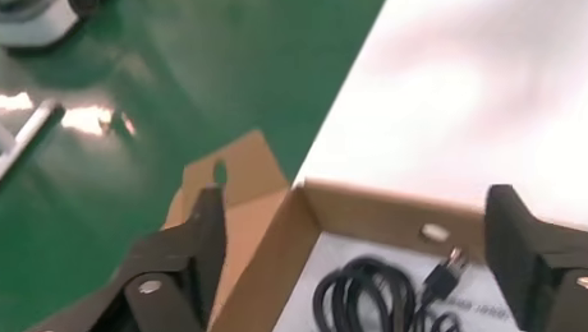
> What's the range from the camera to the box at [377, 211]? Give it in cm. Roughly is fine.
~35cm
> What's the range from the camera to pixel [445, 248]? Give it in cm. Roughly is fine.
~33cm
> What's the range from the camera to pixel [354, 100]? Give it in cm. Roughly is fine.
~47cm
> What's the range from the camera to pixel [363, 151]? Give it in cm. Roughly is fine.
~43cm
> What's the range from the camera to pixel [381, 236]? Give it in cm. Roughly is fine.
~36cm
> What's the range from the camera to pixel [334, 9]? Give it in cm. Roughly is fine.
~201cm
